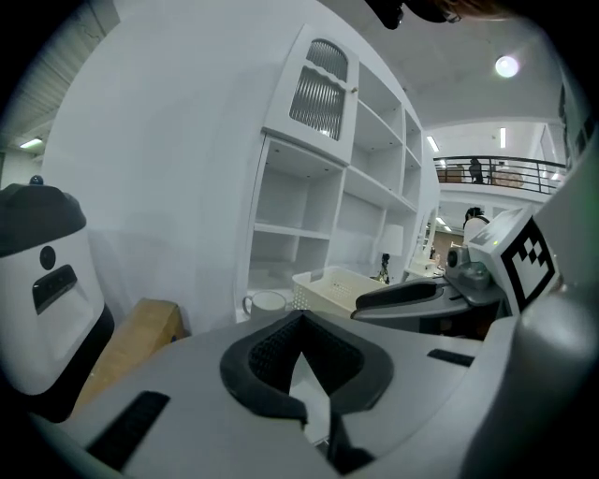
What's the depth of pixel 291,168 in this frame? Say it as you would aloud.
Fifty-two centimetres.

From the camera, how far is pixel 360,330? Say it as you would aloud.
Seven centimetres.

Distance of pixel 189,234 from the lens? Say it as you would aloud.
Forty-nine centimetres.

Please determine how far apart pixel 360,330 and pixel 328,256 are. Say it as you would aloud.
Forty-two centimetres.

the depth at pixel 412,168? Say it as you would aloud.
Seventy-six centimetres.

